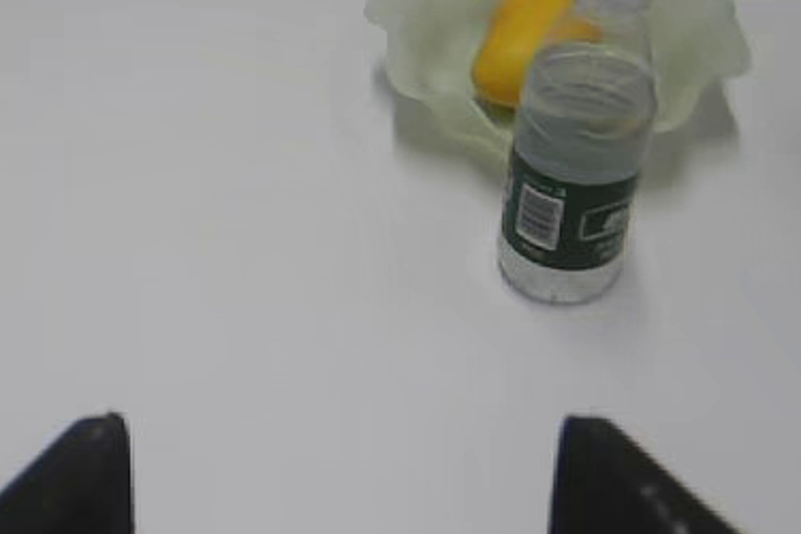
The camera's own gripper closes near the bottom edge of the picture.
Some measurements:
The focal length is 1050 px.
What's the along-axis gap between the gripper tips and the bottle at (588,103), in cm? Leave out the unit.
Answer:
32.1
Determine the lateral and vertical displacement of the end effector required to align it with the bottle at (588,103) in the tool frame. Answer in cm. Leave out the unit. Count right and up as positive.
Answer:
10.7, -3.9
